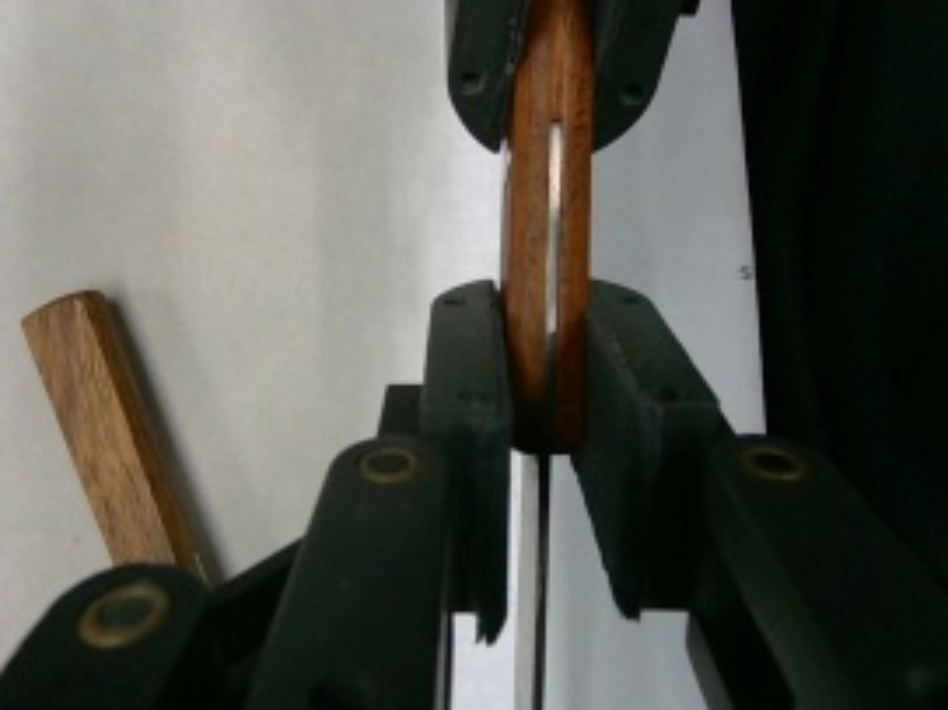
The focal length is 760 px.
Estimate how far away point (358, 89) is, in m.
0.165
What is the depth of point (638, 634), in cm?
15.2
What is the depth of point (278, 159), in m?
0.163
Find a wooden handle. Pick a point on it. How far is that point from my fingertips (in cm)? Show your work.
Where the fingertips would meet: at (536, 341), depth ≈ 11.4 cm
Wooden handle: at (71, 334), depth ≈ 14.9 cm
Ahead = object depth − fingertip depth = 14.9 − 11.4 = 3.5 cm
Right of the fingertips ≈ -8.8 cm
Down from the fingertips ≈ 0.1 cm
Distance = √(ahead² + right² + down²) = √(3.5² + (-8.8)² + 0.1²) = 9.5 cm
